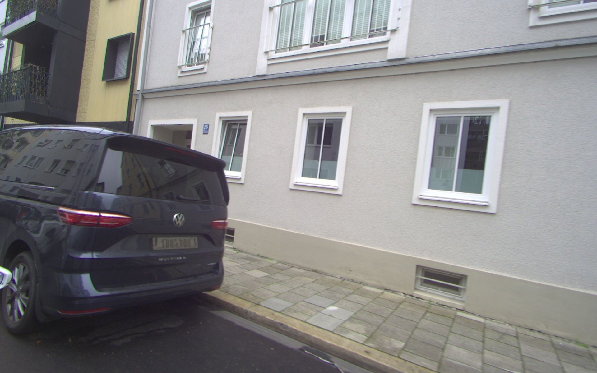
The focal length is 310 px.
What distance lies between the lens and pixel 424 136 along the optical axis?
4982 millimetres

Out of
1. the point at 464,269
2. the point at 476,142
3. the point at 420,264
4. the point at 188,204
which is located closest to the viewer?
the point at 188,204

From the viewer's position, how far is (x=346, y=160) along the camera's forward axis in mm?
5648

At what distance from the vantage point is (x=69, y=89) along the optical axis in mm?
11003

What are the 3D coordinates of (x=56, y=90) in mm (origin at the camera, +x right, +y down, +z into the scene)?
(-8503, -3501, 10725)

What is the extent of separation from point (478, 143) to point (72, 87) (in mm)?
13618

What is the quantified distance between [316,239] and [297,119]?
2.37 metres

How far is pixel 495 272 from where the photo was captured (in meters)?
4.37

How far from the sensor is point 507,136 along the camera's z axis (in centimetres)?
439

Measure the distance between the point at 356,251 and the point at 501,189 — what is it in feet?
7.78

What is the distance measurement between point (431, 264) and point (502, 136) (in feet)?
6.82

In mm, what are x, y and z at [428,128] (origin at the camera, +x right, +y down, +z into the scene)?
(2078, -1034, 4969)

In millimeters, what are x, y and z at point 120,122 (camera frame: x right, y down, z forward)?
(-5718, -2232, 9769)

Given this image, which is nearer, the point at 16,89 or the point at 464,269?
the point at 464,269

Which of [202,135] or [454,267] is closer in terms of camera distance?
[454,267]

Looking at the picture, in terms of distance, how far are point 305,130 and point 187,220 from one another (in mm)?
3633

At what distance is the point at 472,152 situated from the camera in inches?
346

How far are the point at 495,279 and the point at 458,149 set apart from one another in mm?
2173

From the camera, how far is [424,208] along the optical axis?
4.92m

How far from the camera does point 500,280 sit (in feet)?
14.1

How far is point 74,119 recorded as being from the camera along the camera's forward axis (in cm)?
1121

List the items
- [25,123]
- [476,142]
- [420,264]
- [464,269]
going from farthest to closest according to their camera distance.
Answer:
1. [25,123]
2. [476,142]
3. [420,264]
4. [464,269]

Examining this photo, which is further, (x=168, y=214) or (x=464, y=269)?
(x=464, y=269)
